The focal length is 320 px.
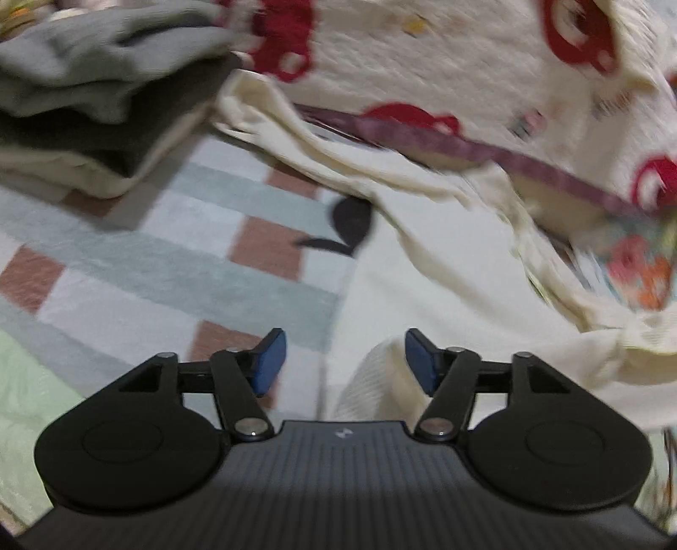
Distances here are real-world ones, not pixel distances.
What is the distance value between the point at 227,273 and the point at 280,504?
24.2cm

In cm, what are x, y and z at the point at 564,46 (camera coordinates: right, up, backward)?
(43.1, 42.7, -38.0)

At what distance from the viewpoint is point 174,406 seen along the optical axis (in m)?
0.063

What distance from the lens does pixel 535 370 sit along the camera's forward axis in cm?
8.7

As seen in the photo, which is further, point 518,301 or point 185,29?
point 518,301

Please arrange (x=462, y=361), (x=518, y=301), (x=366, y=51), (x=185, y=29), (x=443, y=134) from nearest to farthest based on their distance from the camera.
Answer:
(x=462, y=361) < (x=185, y=29) < (x=518, y=301) < (x=366, y=51) < (x=443, y=134)

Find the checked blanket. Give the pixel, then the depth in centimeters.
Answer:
(177, 270), 24.3 centimeters

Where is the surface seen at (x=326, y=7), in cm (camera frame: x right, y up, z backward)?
(-3.0, 43.5, -39.8)

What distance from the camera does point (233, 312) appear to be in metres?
0.240

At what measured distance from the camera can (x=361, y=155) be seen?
464mm

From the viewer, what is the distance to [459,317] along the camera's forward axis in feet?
1.075

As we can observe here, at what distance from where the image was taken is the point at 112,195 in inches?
9.61

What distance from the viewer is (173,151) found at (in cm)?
34.4

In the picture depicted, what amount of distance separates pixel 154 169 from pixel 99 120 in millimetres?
133

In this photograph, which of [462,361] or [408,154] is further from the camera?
[408,154]

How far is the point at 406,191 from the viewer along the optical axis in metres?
0.466

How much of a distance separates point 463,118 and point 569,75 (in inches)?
10.52

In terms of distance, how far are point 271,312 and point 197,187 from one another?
178 millimetres
